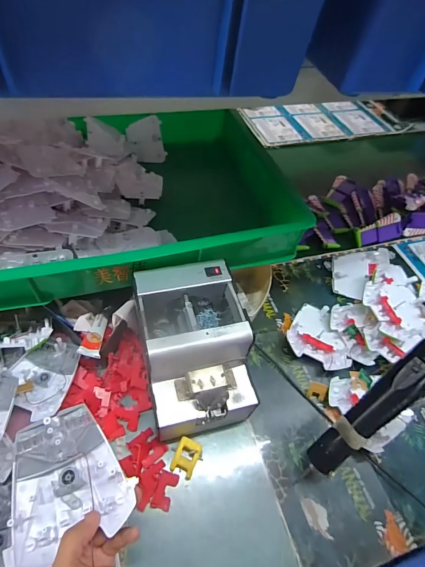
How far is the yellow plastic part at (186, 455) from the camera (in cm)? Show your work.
Endpoints: (190, 438), (173, 471)
Physical size ≈ 4.8 cm
Apparent size = √((190 − 173)² + (471 − 438)²) = 37 px
Focal length ≈ 330 px
Distance = focal length × physical size / apparent size = 330 × 4.8 / 37 = 42.8 cm
